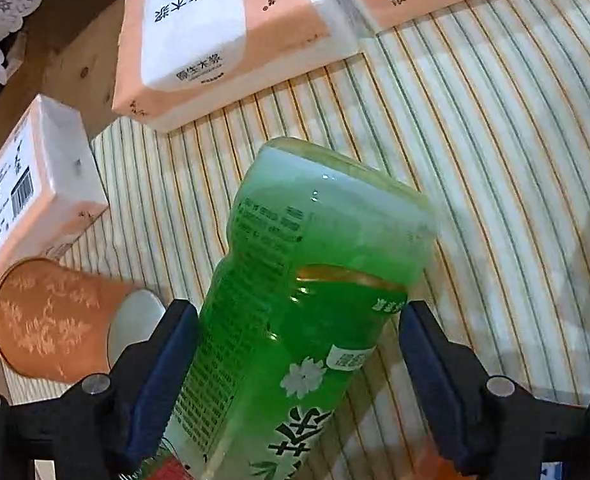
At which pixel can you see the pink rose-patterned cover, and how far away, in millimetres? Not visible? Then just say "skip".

skip

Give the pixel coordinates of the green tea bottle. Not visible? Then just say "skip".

(295,311)

